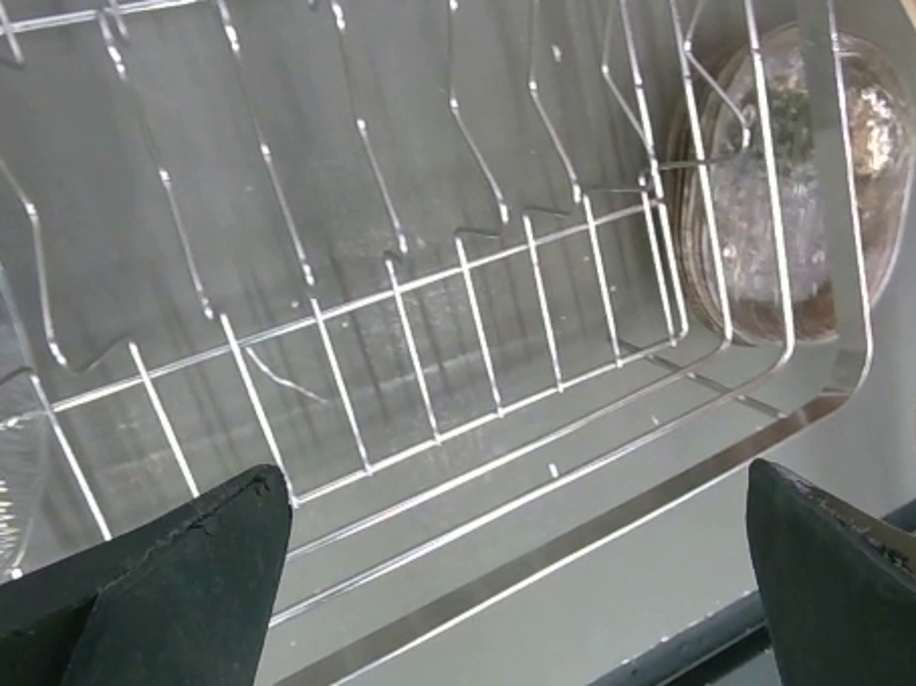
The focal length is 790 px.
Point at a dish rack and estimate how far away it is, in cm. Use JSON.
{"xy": [311, 166], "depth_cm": 29.6}
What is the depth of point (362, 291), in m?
0.31
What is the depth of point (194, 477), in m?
0.29
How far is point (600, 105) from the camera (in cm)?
35.1
